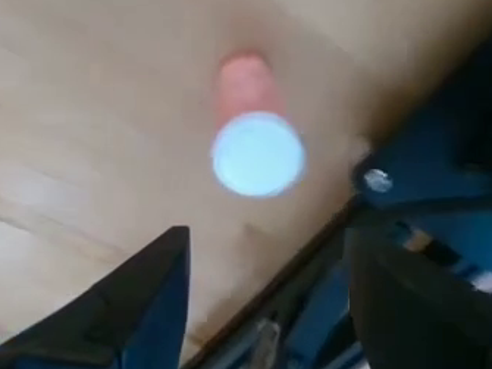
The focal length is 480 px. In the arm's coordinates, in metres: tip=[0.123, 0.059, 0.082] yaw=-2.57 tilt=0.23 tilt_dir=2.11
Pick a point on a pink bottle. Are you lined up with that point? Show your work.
Pink bottle: pixel (253, 133)
Spot straight below the gripper: (266, 159)
Offset right in the image ≈ -0.004 m
Offset up in the image ≈ 0.009 m
Image right, in the arm's axes = (cos(yaw), sin(yaw)) = (cos(-2.57), sin(-2.57)) = (-0.841, -0.541)
Image up, in the arm's axes = (-sin(yaw), cos(yaw)) = (0.541, -0.841)
Move = offset right * image right + offset up * image up = -0.004 * (-0.841, -0.541) + 0.009 * (0.541, -0.841) = (0.008, -0.005) m
New position = tip + move = (0.123, 0.059) + (0.008, -0.005) = (0.131, 0.054) m
Distance to move = sqrt(0.008^2 + (-0.005)^2) = 0.009 m
Lined up (within 0.02 m)? 0.009 < 0.02, so yes
